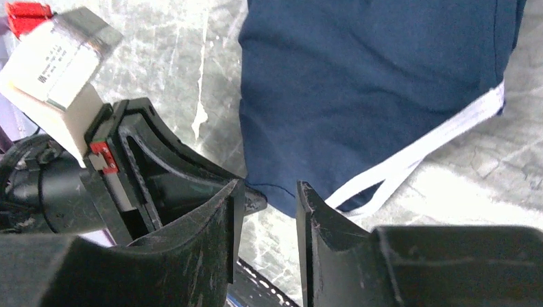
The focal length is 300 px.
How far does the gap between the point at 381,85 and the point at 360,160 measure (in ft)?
0.149

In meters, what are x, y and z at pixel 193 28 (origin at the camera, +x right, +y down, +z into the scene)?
(-0.063, -0.102, 0.243)

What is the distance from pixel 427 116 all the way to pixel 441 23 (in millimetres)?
44

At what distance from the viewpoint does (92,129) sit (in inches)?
6.61

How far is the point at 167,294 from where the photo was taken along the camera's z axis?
5.8cm

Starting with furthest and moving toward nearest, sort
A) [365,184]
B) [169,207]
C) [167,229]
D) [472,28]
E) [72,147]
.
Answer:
[169,207], [365,184], [72,147], [472,28], [167,229]

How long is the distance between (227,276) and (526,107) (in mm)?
150

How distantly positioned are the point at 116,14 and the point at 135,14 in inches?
1.35

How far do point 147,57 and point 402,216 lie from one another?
0.268m

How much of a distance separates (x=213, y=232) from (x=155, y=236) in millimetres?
16

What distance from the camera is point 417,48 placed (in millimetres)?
142

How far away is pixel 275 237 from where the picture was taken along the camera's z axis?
0.264m

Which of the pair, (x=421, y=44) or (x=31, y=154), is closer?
(x=421, y=44)

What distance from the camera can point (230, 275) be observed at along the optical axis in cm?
11.6

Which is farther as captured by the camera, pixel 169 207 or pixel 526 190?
pixel 169 207

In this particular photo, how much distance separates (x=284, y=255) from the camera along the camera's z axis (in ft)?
0.867

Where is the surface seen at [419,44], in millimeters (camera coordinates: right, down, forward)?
(72, -53, 141)

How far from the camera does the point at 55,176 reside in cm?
17.9

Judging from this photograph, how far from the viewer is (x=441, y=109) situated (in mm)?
144

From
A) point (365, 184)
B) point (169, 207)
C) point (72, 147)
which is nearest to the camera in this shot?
point (72, 147)

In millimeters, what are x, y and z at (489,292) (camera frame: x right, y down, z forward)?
(22, 14, 30)

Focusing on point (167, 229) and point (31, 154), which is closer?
point (167, 229)

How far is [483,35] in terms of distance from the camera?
12.5 cm
